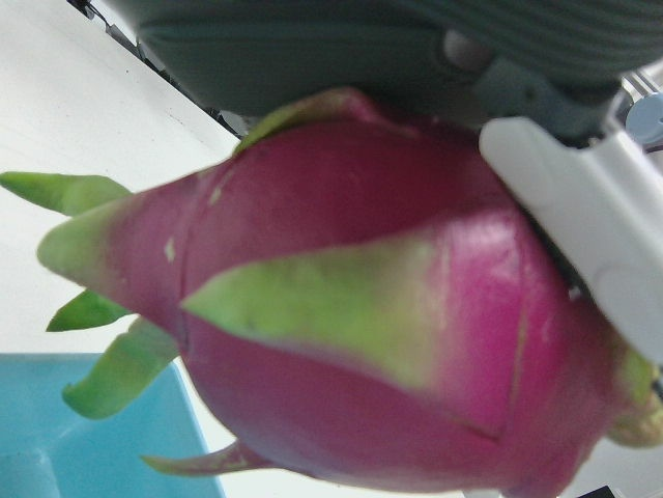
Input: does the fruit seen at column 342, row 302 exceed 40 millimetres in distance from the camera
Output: yep
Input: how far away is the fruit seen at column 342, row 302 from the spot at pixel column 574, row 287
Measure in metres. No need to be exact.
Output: approx. 0.04 metres
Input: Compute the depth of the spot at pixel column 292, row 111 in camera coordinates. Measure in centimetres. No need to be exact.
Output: approx. 9 centimetres
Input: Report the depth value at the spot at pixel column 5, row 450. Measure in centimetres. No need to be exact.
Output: approx. 28 centimetres
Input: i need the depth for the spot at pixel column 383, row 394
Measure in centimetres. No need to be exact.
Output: approx. 8 centimetres
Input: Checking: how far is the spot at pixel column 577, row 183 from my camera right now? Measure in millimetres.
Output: approx. 75 millimetres
